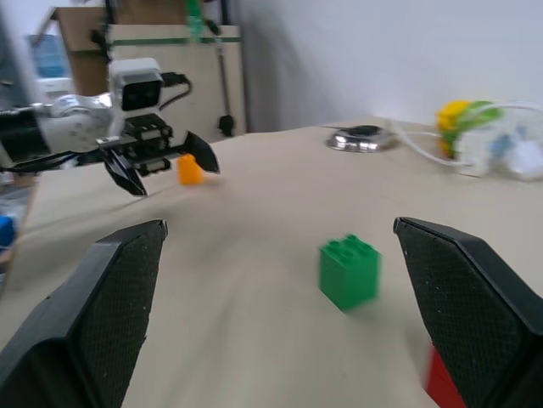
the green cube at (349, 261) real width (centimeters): 4.2
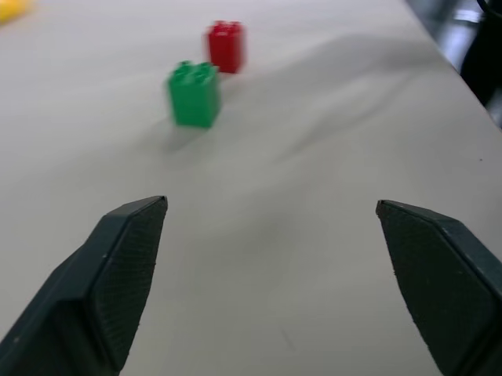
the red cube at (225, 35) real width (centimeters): 3.6
